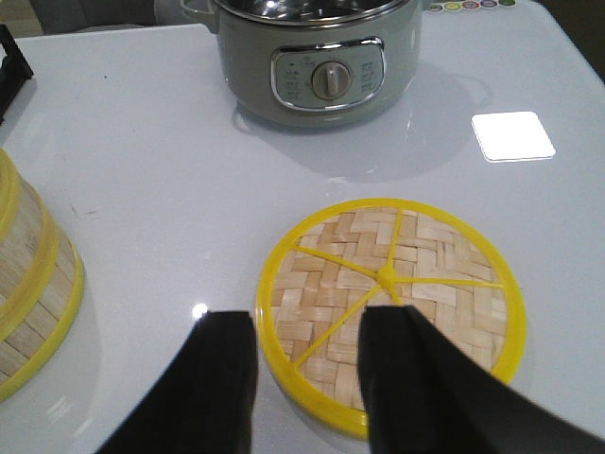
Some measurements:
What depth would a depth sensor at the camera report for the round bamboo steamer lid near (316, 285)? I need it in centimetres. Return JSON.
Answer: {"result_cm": 38.9}
